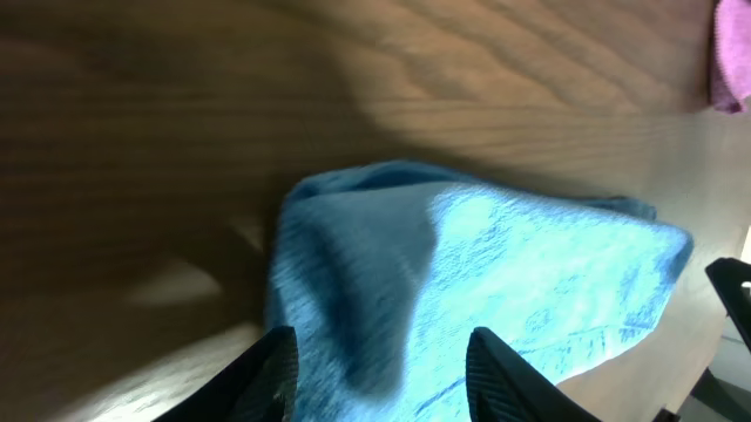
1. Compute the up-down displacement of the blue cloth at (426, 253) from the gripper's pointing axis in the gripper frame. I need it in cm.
up: 1.3
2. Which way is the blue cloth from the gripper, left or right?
right
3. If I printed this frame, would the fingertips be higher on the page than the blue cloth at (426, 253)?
no
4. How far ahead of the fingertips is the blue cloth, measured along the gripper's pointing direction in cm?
2.3
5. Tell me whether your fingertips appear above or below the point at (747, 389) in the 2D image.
above
